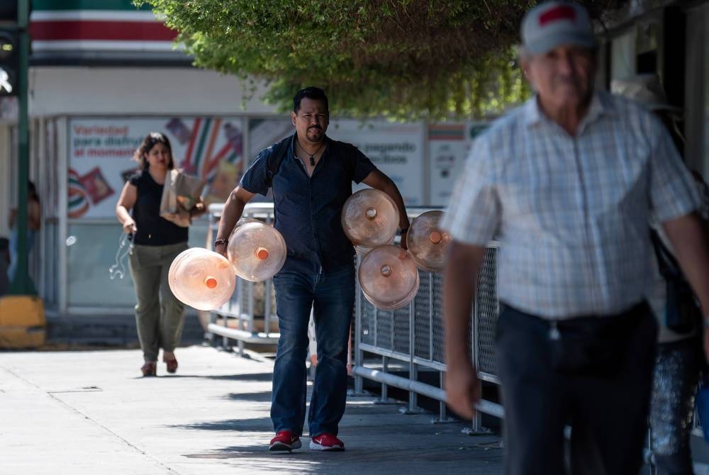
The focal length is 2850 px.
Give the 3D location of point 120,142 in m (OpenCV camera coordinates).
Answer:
(-3.06, -1.25, 37.34)

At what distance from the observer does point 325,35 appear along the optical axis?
19562mm

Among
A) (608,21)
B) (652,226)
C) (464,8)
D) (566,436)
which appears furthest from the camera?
(608,21)

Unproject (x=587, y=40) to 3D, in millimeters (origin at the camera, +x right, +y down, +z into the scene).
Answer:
(665, -562, 8148)

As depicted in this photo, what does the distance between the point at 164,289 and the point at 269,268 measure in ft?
27.2

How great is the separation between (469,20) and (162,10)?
10.9 feet

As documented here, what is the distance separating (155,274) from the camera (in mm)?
24125

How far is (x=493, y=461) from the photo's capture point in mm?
15516

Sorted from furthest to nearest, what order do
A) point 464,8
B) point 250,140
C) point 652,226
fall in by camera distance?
point 250,140, point 464,8, point 652,226

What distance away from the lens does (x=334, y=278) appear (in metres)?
15.7

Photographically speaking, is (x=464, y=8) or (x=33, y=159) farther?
(x=33, y=159)

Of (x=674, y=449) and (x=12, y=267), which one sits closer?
(x=674, y=449)

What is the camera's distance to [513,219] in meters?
8.21

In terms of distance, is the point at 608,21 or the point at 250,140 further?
the point at 250,140

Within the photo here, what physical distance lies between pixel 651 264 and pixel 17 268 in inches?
902

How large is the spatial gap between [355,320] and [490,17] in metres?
3.81

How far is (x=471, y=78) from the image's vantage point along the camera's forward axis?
27.9 metres

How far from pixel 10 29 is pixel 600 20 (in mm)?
8528

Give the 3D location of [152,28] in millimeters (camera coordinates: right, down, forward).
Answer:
(-2586, -2686, 36562)

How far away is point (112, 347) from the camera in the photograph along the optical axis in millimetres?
32469

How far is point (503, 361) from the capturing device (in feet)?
26.9

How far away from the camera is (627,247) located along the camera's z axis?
26.6 ft

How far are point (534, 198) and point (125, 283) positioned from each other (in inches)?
1159
